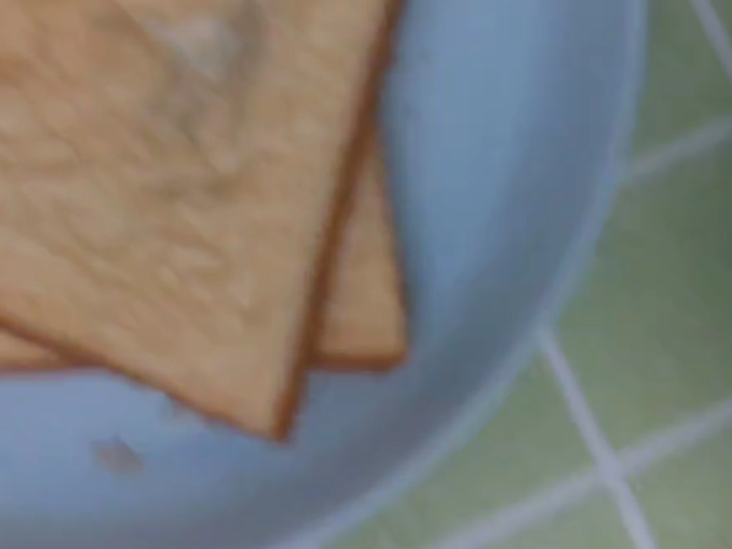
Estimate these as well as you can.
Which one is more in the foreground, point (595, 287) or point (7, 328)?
point (7, 328)
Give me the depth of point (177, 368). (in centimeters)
20.0 cm
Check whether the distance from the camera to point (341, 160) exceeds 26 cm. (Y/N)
N
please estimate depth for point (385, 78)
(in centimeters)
22.0 cm
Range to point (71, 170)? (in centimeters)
20.2 cm
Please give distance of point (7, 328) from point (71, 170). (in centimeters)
2.3 cm
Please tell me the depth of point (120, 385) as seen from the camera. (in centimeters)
23.1 cm
